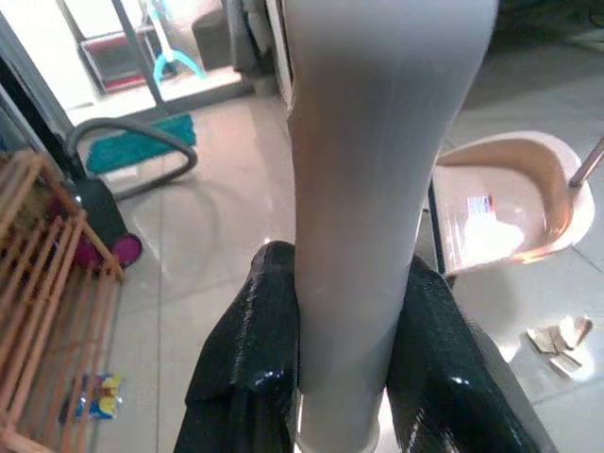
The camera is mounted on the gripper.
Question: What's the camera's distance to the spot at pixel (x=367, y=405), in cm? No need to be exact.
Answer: 8

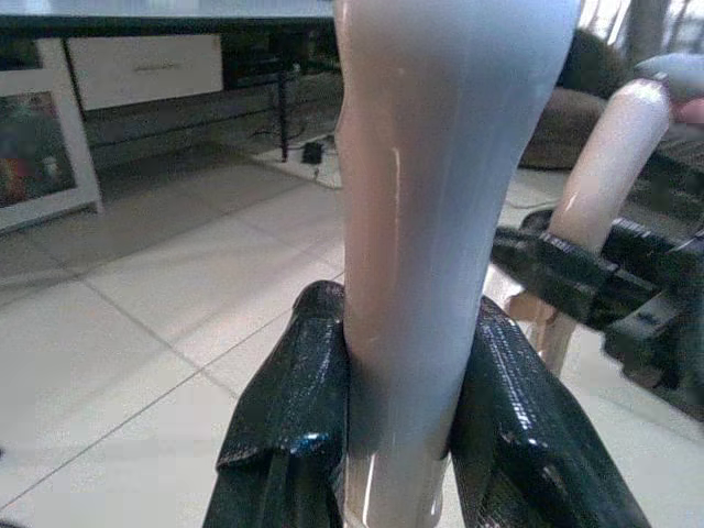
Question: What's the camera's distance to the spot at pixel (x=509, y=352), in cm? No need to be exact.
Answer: 6

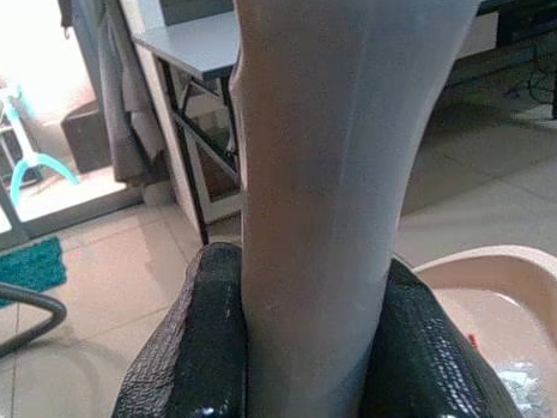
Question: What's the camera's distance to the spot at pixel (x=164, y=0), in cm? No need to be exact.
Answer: 115

